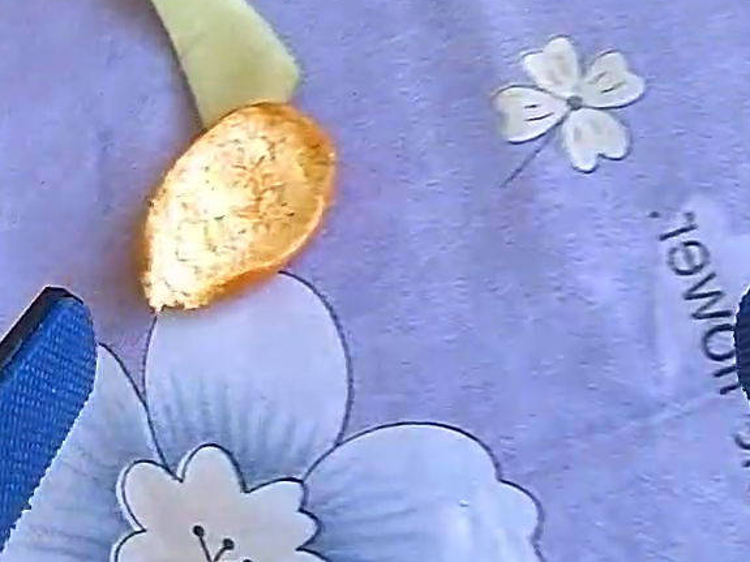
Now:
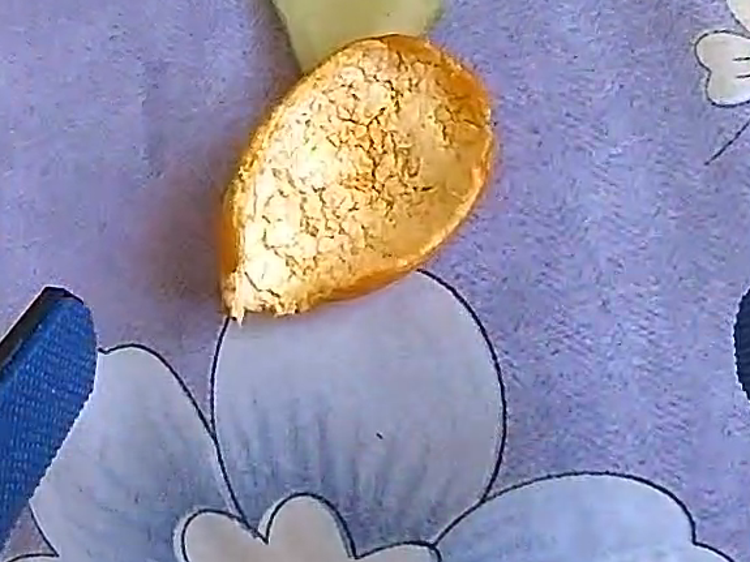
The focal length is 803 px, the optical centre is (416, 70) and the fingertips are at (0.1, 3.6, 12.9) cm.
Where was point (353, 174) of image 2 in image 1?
[243, 206]
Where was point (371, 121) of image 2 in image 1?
[254, 167]
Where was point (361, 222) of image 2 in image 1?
[249, 241]
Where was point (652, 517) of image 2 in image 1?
[465, 458]
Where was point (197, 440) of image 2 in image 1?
[133, 408]
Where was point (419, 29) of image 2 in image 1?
[285, 97]
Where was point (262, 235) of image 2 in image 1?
[175, 250]
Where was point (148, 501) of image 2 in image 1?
[96, 458]
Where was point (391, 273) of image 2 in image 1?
[263, 275]
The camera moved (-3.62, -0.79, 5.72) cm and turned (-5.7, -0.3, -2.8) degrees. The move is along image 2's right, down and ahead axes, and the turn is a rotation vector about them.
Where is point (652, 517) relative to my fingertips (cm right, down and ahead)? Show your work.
Match in image 1: (465, 458)
Lens distortion: too large to triangulate
Depth ≈ 13.1 cm
Right of the camera ≈ 4.5 cm
Down from the camera ≈ 8.5 cm
From the fingertips = (right, down, depth) − fingertips = (4.5, 8.5, 13.1) − (0.1, 3.6, 12.9) = (4.4, 4.9, 0.2) cm
Would closing now pinch that exact spot? no
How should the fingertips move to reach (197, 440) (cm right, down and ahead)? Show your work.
Match in image 1: (133, 408)
Lens distortion: large, but it has little effect on this depth
Corrected for the turn = (133, 408) rotated by (5.7, 0.3, 2.8) degrees = (134, 304)
Parallax in y = 304 − 440 = -136 px
Pixels from centre = 304 − 70 = 234 px
Depth = (focal length × move down − pixels from centre × move ahead) ÷ parallax = (803 × (-0.79) − 234 × 5.72) ÷ (-136) = (-634.37 − 1338.48) ÷ (-136) = -1972.85 ÷ (-136) = 14.5 cm
Right of the camera ≈ -4.4 cm
Down from the camera ≈ 7.5 cm
From the fingertips = (right, down, depth) − fingertips = (-4.4, 7.5, 14.5) − (0.1, 3.6, 12.9) = (-4.5, 3.9, 1.6) cm
Would closing now pinch that exact spot? no
